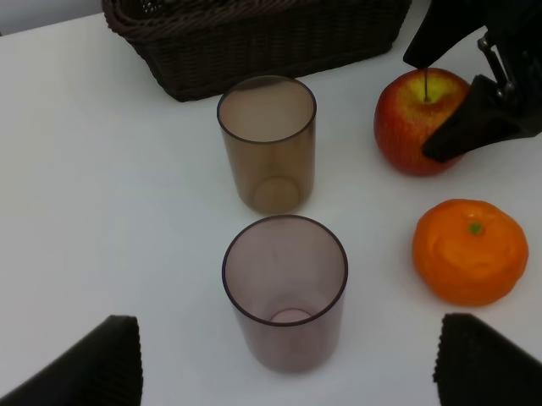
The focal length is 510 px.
Operator: How far is the dark brown basket located at x=254, y=41 from where the picture was taken?
Robot: 46.2 cm
Operator: How far from the camera would you say point x=485, y=386 is?
Robot: 9.9 cm
Operator: Depth of point x=10, y=378 from the viewer?
Robot: 34.8 cm
Operator: Okay, the red apple located at x=416, y=128 versus the orange located at x=469, y=251: which one's closer to the camera?
Robot: the orange
Operator: So how far away from us is point x=185, y=279 in this picture?
Robot: 38.9 cm
Operator: camera to point x=220, y=205 distance pls
Robot: 43.0 cm
Operator: Point x=496, y=252 — depth?
Robot: 32.7 cm
Operator: I'm trying to tell which is farther from the camera, point x=246, y=280 or point x=478, y=150.
Robot: point x=478, y=150
